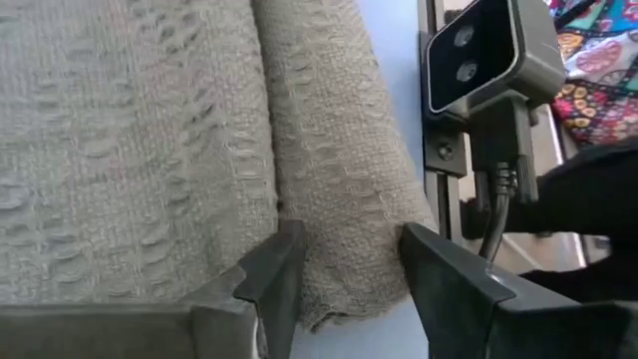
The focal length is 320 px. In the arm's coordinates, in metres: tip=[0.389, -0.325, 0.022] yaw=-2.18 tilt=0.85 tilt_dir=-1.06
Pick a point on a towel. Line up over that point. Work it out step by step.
Towel: pixel (348, 269)
Spot straight below the gripper: (351, 239)
Offset right in the picture: about -0.001 m
Offset up in the picture: about -0.011 m
Picture right, in the arm's axes = (cos(yaw), sin(yaw)) = (cos(-2.18), sin(-2.18)) = (-0.572, -0.820)
Picture up, in the arm's axes = (-sin(yaw), cos(yaw)) = (0.820, -0.572)
Move = offset right * picture right + offset up * picture up = -0.001 * (-0.572, -0.820) + (-0.011) * (0.820, -0.572) = (-0.008, 0.007) m
Goal = tip + move = (0.389, -0.325) + (-0.008, 0.007) = (0.381, -0.318) m
Length of the move = sqrt((-0.008)^2 + 0.007^2) = 0.011 m
Lined up to begin with (within 0.02 m)? 0.011 < 0.02, so yes
